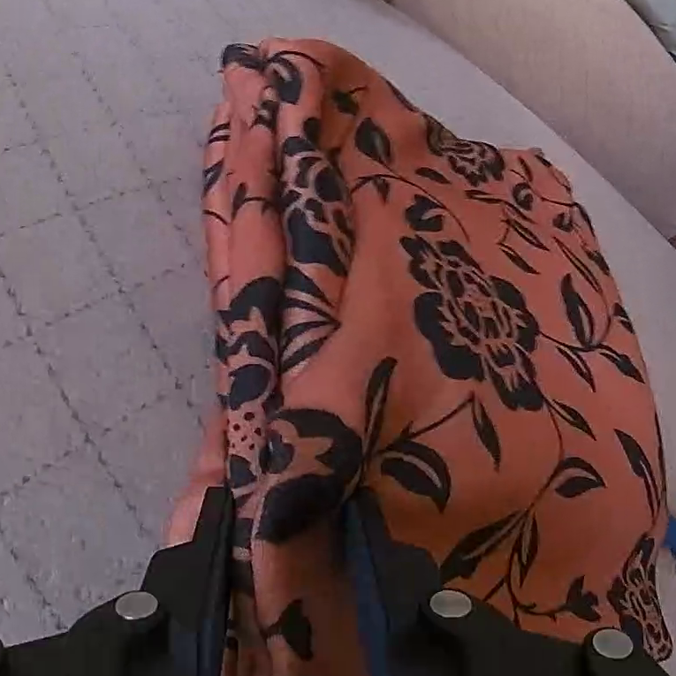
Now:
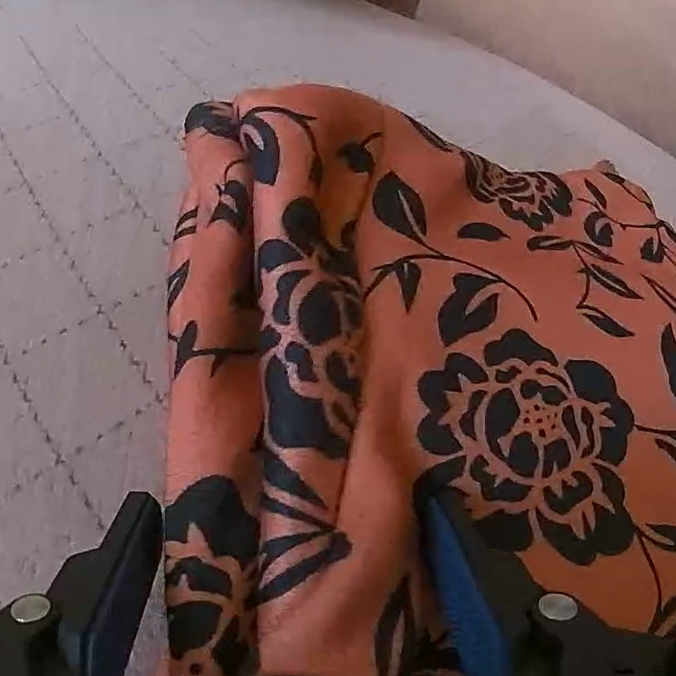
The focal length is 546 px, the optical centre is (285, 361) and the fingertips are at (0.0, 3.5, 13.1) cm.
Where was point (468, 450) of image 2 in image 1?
[441, 291]
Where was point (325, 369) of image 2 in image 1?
[333, 217]
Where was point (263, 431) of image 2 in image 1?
[287, 254]
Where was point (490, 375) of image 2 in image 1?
[443, 259]
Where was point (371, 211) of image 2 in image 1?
[353, 142]
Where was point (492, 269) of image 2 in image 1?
[440, 199]
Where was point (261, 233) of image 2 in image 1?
[284, 134]
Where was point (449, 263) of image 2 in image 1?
[410, 186]
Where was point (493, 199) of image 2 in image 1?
[443, 154]
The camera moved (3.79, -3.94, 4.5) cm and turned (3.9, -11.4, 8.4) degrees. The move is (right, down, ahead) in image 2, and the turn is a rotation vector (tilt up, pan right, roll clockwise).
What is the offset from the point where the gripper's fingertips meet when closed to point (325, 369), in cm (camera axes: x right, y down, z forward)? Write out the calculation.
In image 1: (333, 217)
Lens distortion: small
With the camera's turn undone = (333, 217) rotated by (-3.9, 11.4, -8.4) degrees = (424, 238)
Shift in y = 238 - 369 = -131 px
Pixels from centre = 238 - 361 = -123 px
Depth = (focal length * move down - pixels from centre * move ahead) / shift = (546 * (-3.94) - (-123) * 4.5) / (-131) = (-2151.24 - (-553.5)) / (-131) = -1597.74 / (-131) = 12.2 cm
Right of the camera = (x - centre x) * depth / focal length = (325 - 285) * 12.2 / 546 = 0.9 cm
Down from the camera = (y - centre y) * depth / focal length = (369 - 361) * 12.2 / 546 = 0.2 cm
From the fingertips = (right, down, depth) - fingertips = (0.9, 0.2, 12.2) - (0.0, 3.5, 13.1) = (0.9, -3.3, -0.9) cm
Between the fingers? no
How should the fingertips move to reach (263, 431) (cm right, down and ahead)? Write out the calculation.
In image 1: (287, 254)
Lens distortion: small
With the camera's turn undone = (287, 254) rotated by (-3.9, 11.4, -8.4) degrees = (383, 283)
Shift in y = 283 - 431 = -148 px
Pixels from centre = 283 - 361 = -78 px
Depth = (focal length * move down - pixels from centre * move ahead) / shift = (546 * (-3.94) - (-78) * 4.5) / (-148) = (-2151.24 - (-351)) / (-148) = -1800.24 / (-148) = 12.2 cm
Right of the camera = (x - centre x) * depth / focal length = (263 - 285) * 12.2 / 546 = -0.5 cm
Down from the camera = (y - centre y) * depth / focal length = (431 - 361) * 12.2 / 546 = 1.6 cm
From the fingertips = (right, down, depth) - fingertips = (-0.5, 1.6, 12.2) - (0.0, 3.5, 13.1) = (-0.5, -1.9, -0.9) cm
Between the fingers? no
